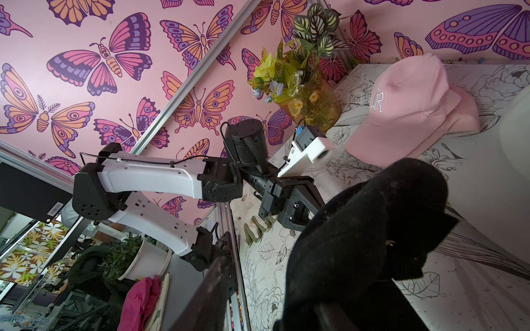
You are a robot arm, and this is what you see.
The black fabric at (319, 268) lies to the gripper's right.
